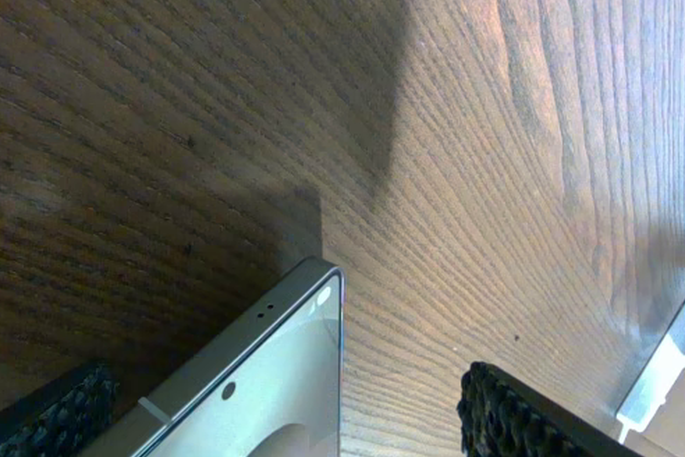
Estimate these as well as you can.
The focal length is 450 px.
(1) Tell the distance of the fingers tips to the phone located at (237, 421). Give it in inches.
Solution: approximately 0.4 in
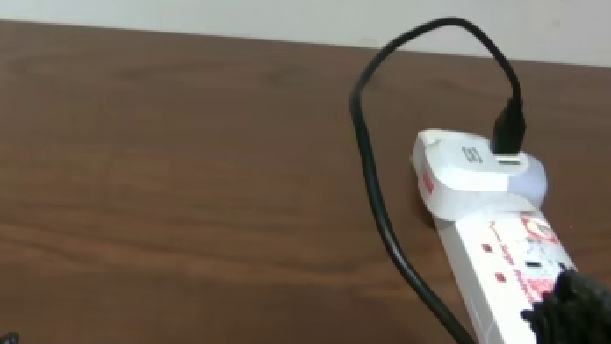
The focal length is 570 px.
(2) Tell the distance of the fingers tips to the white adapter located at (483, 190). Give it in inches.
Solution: approximately 10.7 in
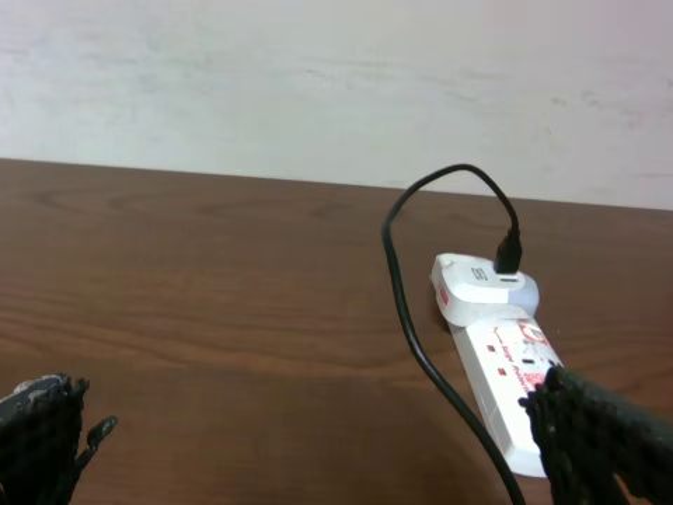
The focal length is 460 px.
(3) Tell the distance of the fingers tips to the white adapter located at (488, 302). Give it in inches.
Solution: approximately 10.7 in
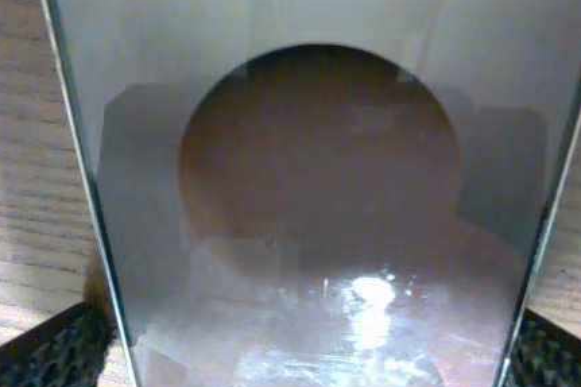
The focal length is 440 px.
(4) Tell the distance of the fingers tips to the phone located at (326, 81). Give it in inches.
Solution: approximately 2.1 in
